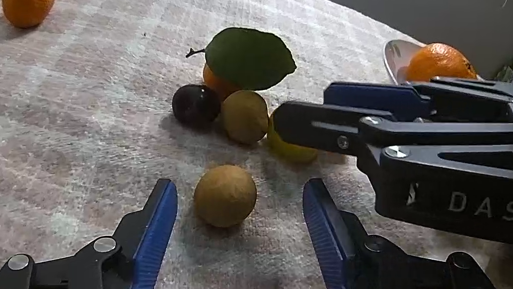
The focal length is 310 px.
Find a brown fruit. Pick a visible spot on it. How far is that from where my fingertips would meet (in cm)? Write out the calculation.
Where the fingertips would meet: at (240, 186), depth ≈ 13.1 cm
Brown fruit: at (225, 195), depth ≈ 11.5 cm
Forward = object depth - fingertip depth = 11.5 - 13.1 = -1.6 cm
Right of the fingertips ≈ -0.6 cm
Down from the fingertips ≈ 0.0 cm
Total distance = √(forward² + right² + down²) = √((-1.6)² + (-0.6)² + 0.0²) = 1.7 cm
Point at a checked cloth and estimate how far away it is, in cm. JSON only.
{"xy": [48, 124], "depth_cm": 12.7}
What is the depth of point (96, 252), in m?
0.071
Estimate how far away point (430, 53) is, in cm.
22.6
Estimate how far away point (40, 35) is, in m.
0.165
